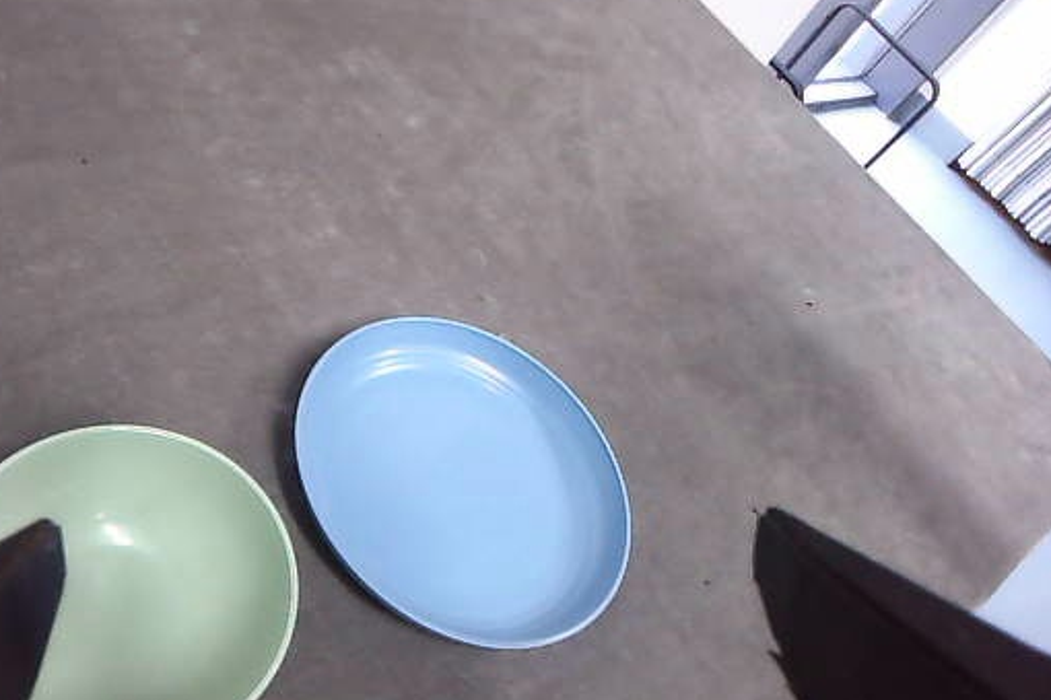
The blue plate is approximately 20.0 centimetres in width.
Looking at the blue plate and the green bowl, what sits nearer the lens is the green bowl.
